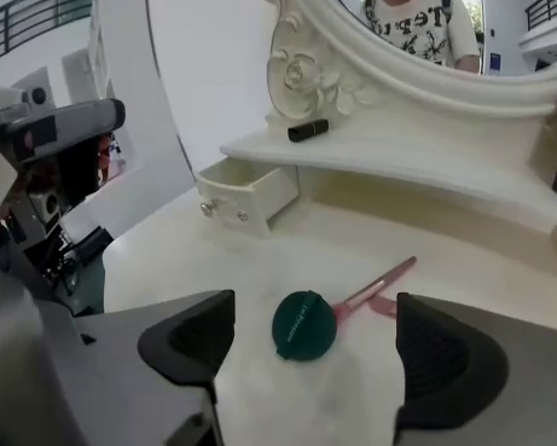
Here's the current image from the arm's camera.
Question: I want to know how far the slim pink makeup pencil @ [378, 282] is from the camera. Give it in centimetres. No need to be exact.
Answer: About 17 cm

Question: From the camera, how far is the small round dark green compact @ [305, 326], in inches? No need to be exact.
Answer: About 6 in

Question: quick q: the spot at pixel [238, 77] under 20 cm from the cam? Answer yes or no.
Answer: No

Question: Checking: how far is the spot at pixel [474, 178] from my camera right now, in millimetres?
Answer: About 104 mm

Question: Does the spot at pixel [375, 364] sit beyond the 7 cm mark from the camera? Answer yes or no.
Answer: Yes

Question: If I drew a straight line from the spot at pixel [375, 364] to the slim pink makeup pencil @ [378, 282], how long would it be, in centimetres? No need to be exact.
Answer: About 8 cm

